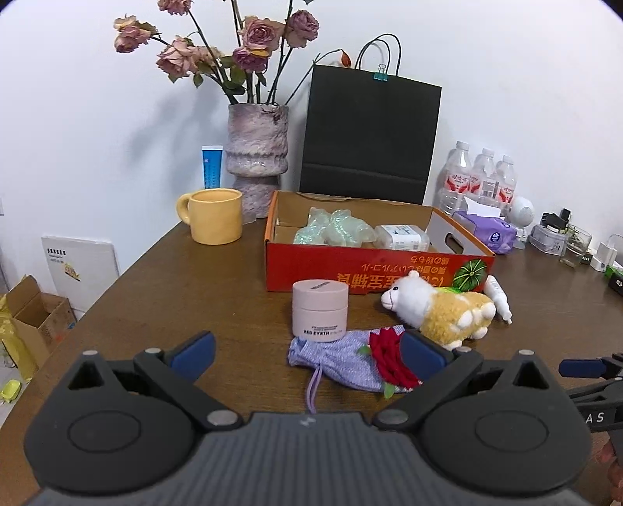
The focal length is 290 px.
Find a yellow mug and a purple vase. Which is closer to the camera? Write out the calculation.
Yellow mug: pixel (213, 213), depth: about 45.5 cm
Purple vase: pixel (256, 148), depth: about 52.9 cm
Compare the depths: 45.5 < 52.9
Closer: yellow mug
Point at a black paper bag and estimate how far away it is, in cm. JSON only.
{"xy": [370, 130], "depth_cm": 51.0}
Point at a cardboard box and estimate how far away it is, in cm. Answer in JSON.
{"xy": [457, 259], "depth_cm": 36.3}
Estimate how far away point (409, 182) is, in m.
0.55
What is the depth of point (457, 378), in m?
0.07
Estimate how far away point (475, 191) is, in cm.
61.5
